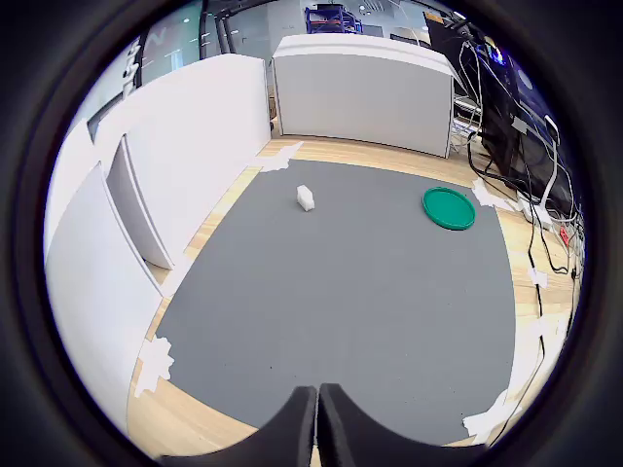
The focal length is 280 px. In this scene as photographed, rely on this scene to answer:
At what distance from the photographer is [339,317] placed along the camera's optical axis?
246 mm

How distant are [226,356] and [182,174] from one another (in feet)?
0.70

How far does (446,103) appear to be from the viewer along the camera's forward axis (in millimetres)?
358

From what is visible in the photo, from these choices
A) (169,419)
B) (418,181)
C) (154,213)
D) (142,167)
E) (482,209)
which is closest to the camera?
(169,419)

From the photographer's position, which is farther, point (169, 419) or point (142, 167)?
point (142, 167)

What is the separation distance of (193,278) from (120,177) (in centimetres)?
15.6

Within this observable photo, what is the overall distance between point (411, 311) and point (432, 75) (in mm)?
380

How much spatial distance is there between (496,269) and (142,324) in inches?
16.62

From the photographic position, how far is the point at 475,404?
0.15m

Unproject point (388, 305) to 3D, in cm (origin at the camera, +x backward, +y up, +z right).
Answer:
(-24.9, -6.0, 7.1)

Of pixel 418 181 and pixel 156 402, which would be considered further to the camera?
pixel 418 181

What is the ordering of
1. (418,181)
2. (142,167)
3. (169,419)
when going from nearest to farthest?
1. (169,419)
2. (142,167)
3. (418,181)

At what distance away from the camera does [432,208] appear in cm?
33.8

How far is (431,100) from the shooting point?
1.206 feet

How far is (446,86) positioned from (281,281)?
41.1cm

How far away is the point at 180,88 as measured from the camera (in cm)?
22.3

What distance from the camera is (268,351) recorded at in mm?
225

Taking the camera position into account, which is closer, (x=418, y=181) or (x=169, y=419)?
(x=169, y=419)

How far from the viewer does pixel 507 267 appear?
25.8 cm

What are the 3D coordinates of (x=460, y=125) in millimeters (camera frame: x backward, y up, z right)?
(-598, 339, 425)

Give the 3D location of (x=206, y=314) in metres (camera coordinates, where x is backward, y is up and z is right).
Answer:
(-0.254, -0.075, -0.110)

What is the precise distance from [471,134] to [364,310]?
0.46 m

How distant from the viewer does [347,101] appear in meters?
0.43
